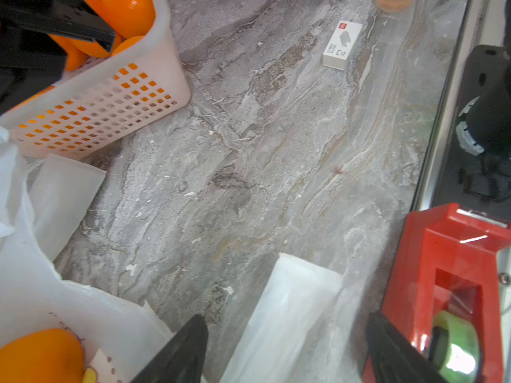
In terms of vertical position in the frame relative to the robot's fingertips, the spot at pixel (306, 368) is further down.
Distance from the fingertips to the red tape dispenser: 0.138 m.
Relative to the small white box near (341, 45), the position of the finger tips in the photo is lower.
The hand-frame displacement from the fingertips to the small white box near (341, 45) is 0.068 m to the right, 0.126 m up and 0.262 m forward.
